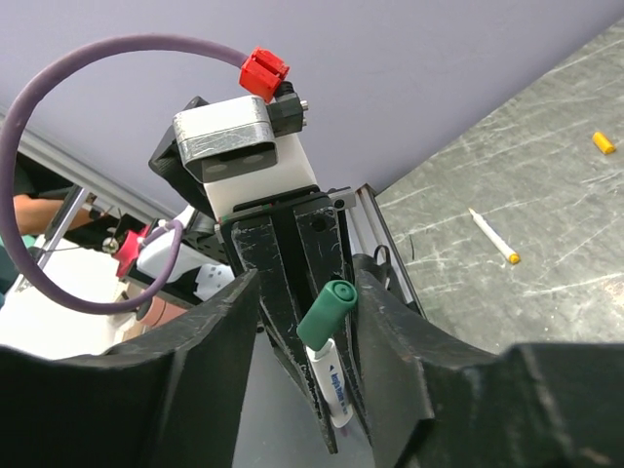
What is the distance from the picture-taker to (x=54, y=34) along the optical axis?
49.0 cm

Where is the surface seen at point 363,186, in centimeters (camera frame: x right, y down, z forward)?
(8.5, -8.8, 74.3)

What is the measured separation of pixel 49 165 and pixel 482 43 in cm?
69.6

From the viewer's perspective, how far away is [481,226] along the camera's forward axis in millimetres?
527

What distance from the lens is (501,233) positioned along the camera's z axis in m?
0.505

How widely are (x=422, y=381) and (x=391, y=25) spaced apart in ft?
1.980

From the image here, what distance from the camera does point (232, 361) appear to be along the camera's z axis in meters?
0.102

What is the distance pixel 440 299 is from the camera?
514 millimetres

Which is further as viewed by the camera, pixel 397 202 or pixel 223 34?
pixel 397 202

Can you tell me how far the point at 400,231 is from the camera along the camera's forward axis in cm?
62.4

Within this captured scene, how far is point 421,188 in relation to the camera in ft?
2.112

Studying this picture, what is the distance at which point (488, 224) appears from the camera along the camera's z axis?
52.4 cm

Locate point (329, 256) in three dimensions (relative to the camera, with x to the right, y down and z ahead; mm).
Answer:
(5, 13, 199)

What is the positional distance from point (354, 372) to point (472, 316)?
32.0 centimetres

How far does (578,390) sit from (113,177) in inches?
28.28

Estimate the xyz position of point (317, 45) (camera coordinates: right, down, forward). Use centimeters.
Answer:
(-0.3, -27.2, 55.4)

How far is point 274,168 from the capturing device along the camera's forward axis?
0.667 feet

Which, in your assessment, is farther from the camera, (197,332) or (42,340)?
(42,340)

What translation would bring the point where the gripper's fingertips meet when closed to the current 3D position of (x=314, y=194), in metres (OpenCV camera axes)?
(0.003, -0.039, 0.055)

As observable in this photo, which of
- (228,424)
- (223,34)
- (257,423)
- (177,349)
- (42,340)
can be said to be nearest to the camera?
(177,349)

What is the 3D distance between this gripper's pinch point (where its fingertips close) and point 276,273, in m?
0.050

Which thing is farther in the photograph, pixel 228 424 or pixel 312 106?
pixel 312 106

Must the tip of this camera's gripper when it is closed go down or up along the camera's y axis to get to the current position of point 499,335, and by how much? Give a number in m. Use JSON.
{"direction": "down", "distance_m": 0.101}

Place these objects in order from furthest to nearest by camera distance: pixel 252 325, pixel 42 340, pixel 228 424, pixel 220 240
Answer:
pixel 42 340 > pixel 220 240 > pixel 252 325 > pixel 228 424

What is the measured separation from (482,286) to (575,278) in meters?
0.103

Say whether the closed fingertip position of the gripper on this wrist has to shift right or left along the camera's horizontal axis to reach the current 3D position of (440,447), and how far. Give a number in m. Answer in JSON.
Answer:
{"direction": "right", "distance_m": 0.021}

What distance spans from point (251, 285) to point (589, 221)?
460 millimetres
